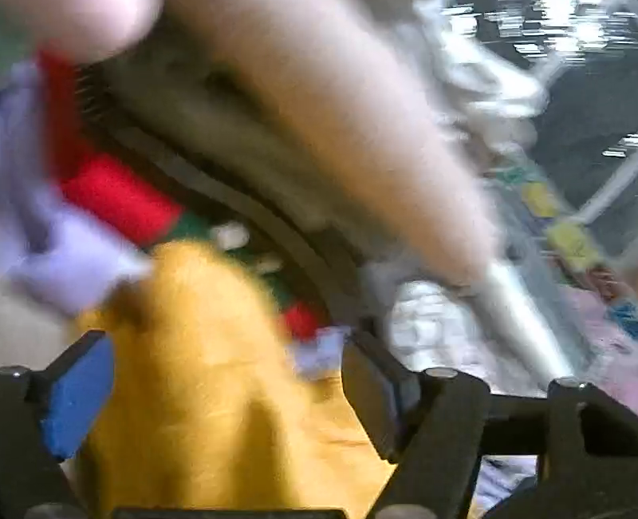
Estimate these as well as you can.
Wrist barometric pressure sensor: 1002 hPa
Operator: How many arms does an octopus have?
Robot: An octopus has eight arms.
Operator: How far from pixel column 637, row 77 is pixel column 348, row 199? Give it in centimetres. Use a full sentence.
Robot: The segment joining pixel column 348, row 199 and pixel column 637, row 77 has a length of 180.6 cm.
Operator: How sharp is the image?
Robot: Noticeably blurred
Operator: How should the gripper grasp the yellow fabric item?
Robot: Gently pinch a raised fold
Operator: Tell me: pixel column 348, row 199 or the lilac garment near column 45, row 235, which is nearer the camera? Use a full sentence.
Robot: Of the two, pixel column 348, row 199 and the lilac garment near column 45, row 235, the one nearest the camera is the lilac garment near column 45, row 235.
Operator: How far off is pixel column 454, row 234 from the lilac garment near column 45, row 235? Give it in centimetres. Use a full sentence.
Robot: A straight line from the lilac garment near column 45, row 235 to pixel column 454, row 234 would be 20.7 cm long.
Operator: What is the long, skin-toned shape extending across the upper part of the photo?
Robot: It appears to be a person's arm.
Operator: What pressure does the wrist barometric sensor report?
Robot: 1002 hPa
Operator: Does pixel column 143, row 359 lie beyond 40 cm of the camera?
Robot: no
